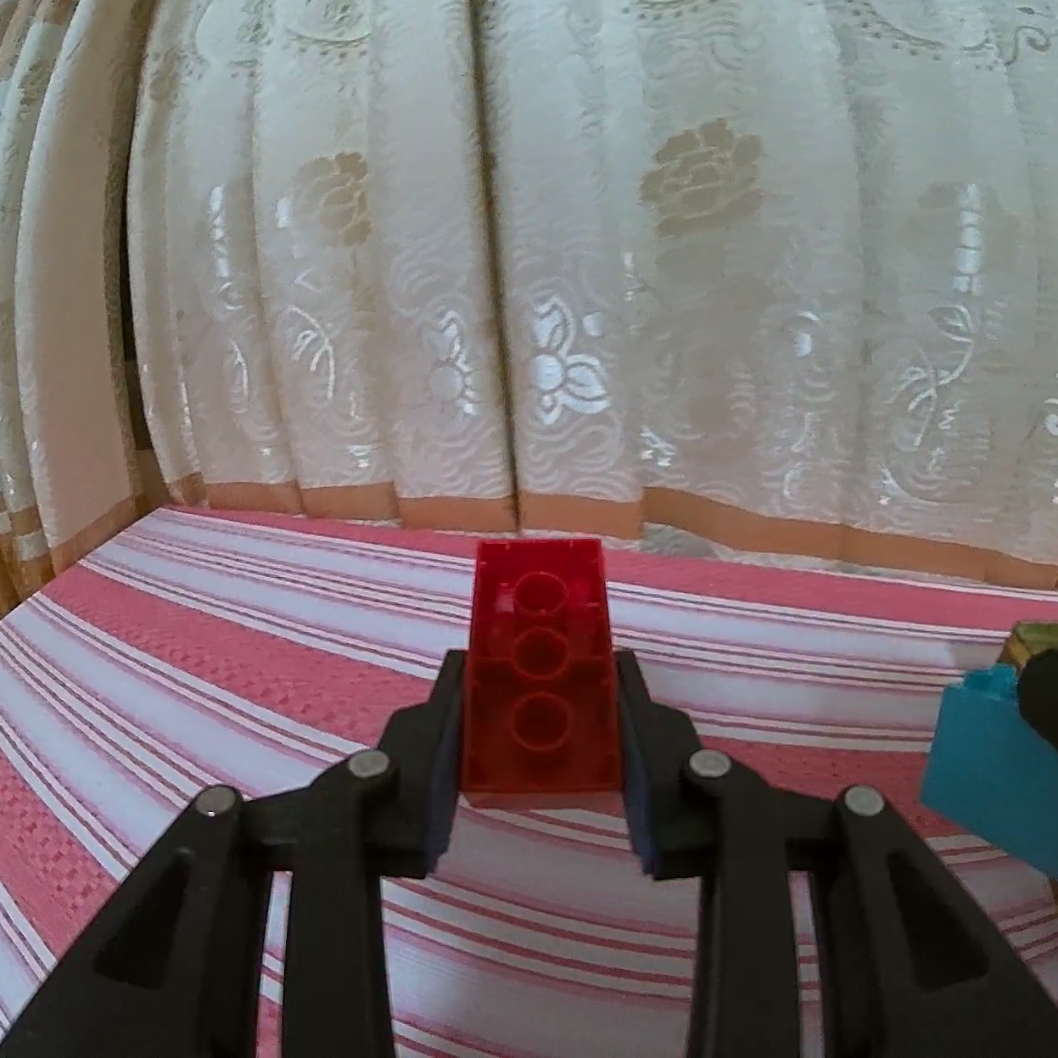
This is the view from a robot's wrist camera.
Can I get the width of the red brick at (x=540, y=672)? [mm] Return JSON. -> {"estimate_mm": 31}
